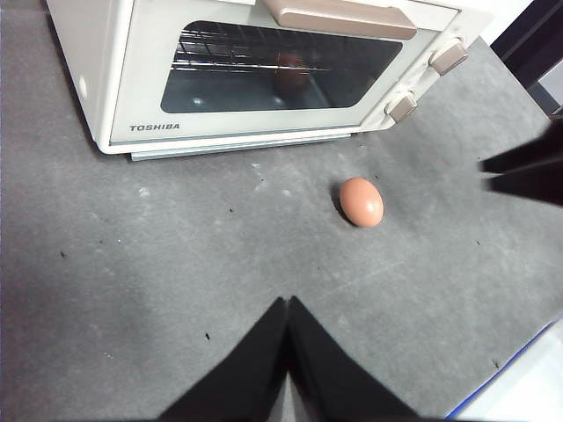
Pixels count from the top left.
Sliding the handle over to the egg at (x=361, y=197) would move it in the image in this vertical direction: down.
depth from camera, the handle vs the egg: closer
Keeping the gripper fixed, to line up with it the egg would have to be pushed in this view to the left.
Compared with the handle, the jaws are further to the left in the image.
